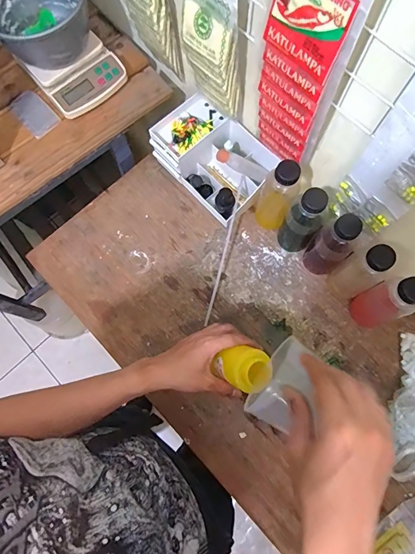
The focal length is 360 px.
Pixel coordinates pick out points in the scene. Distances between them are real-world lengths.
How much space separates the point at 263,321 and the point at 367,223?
0.881ft

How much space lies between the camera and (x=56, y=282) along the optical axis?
75.0 centimetres

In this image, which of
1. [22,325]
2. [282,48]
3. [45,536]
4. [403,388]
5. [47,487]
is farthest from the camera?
[22,325]

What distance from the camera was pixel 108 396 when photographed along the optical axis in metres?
0.47

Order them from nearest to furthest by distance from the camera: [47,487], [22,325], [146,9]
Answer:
1. [47,487]
2. [146,9]
3. [22,325]

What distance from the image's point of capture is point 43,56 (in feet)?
2.25

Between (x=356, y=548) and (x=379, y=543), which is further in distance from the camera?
(x=379, y=543)

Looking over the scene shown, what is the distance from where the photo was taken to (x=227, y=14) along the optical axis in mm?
488

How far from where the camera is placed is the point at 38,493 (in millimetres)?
285

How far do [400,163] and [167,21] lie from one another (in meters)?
0.47

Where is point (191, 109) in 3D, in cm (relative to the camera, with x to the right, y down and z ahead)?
(-3.3, -34.4, 75.0)

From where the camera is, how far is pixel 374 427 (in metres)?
0.29

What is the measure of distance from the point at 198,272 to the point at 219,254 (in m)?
0.06

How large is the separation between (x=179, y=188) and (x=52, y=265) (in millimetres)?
314

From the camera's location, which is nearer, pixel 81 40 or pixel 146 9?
pixel 146 9

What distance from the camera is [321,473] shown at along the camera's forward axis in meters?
0.29

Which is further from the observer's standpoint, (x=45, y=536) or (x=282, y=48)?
(x=282, y=48)

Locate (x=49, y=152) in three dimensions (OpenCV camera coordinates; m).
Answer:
(-0.316, -0.250, 0.730)

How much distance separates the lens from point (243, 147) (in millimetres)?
782

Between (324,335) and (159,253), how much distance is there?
0.37 m

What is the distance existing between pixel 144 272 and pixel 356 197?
0.42 metres

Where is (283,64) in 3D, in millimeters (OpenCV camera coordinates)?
(97, -270, 465)

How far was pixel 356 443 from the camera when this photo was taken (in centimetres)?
28.4
